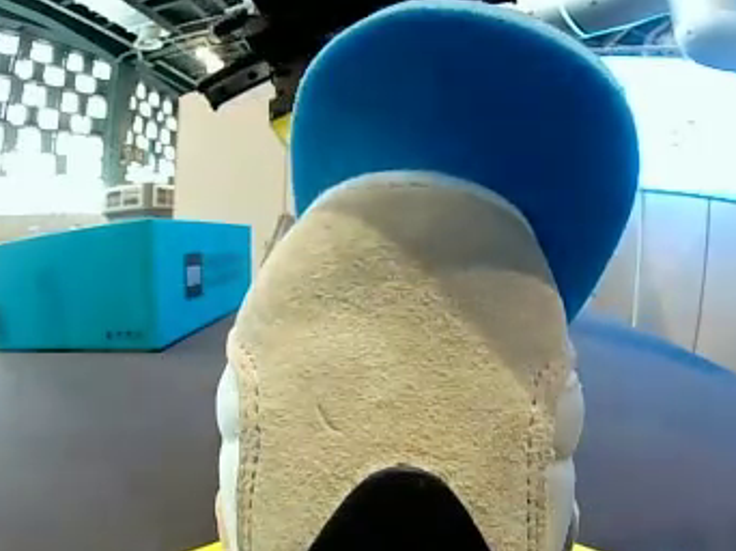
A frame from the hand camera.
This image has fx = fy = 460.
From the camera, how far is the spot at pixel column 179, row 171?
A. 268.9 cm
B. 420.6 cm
A
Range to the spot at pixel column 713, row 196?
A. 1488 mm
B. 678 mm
A
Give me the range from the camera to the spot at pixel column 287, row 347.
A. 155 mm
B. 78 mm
B
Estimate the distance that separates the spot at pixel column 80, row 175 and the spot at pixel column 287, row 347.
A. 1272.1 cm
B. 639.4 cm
B
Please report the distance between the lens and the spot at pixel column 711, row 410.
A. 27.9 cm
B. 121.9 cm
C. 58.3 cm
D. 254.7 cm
A
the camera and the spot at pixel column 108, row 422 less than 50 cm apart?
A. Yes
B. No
A
